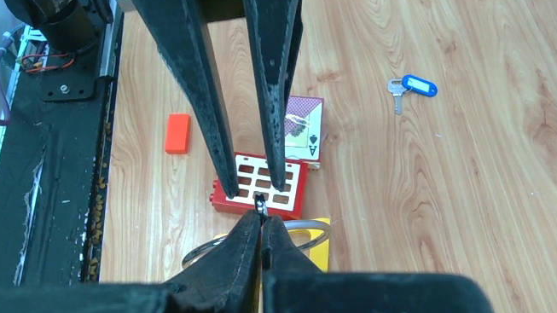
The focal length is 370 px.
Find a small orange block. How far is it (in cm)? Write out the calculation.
Location: (177, 134)
Endpoints: (175, 154), (180, 112)
Apparent size = √((180 - 175)² + (154 - 112)²) = 42 px
True size ≈ 5.5 cm
Depth = focal length × true size / apparent size = 370 × 5.5 / 42 = 48.5 cm
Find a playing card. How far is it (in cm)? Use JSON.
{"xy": [302, 128], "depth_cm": 43.9}
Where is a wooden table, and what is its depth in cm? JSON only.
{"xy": [473, 188], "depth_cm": 43.1}
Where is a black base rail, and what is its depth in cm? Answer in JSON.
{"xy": [48, 188], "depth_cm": 43.1}
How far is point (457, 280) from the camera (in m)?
0.035
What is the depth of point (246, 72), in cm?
49.7
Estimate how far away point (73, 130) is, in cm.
46.1
